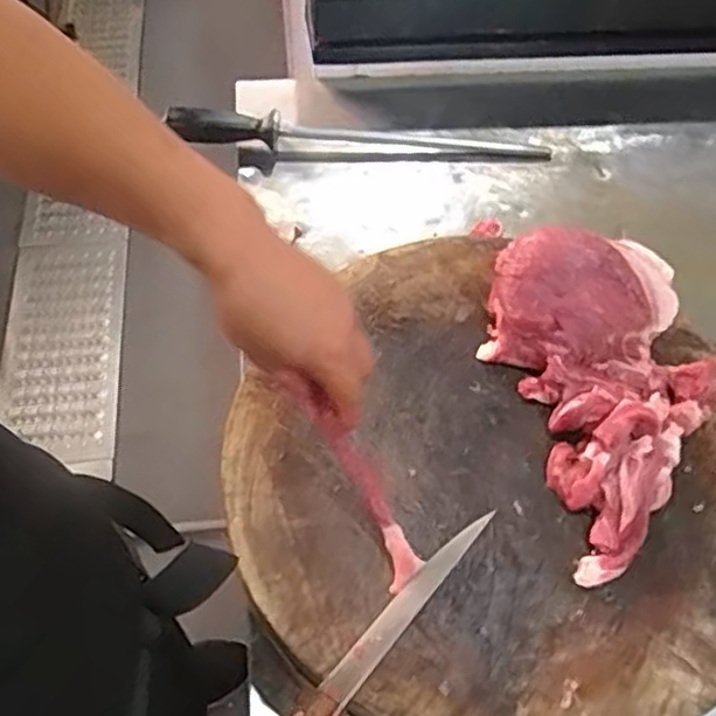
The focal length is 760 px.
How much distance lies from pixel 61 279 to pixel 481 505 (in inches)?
47.64

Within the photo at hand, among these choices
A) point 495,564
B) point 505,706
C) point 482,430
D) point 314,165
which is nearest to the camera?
point 505,706

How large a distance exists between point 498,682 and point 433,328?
9.93 inches

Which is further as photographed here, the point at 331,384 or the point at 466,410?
the point at 466,410

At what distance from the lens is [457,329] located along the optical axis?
0.575 meters

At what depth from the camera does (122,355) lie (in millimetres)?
1427

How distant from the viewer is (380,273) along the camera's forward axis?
0.604 m

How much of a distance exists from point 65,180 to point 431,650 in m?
0.334

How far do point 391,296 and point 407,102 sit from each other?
340 millimetres

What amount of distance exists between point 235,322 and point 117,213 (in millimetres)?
86

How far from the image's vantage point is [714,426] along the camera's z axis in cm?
52.6

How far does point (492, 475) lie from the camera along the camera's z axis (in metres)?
0.509

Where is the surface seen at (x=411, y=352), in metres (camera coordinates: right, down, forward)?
(0.040, -0.004, 0.567)

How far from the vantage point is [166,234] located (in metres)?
0.410

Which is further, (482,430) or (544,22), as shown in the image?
(544,22)

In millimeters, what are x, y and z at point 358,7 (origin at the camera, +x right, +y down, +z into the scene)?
(0, -359, 787)

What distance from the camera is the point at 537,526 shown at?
491mm

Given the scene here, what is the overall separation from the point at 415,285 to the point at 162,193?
24.9 centimetres

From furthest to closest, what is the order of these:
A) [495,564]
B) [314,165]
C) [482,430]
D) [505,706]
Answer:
[314,165] → [482,430] → [495,564] → [505,706]

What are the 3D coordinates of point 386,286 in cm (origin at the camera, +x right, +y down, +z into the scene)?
(2.2, -5.6, 59.7)

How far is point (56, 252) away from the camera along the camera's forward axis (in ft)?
5.045

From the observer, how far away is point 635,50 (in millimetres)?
812

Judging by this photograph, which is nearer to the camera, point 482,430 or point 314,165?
point 482,430
